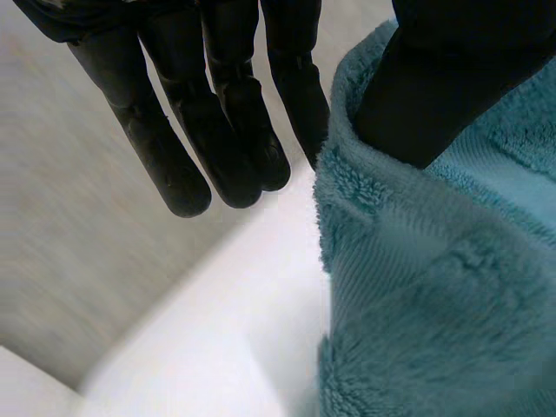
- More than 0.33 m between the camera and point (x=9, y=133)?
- yes
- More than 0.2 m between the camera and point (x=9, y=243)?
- yes
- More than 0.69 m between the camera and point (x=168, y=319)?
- no
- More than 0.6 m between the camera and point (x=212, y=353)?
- no
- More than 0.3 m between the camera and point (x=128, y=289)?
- yes
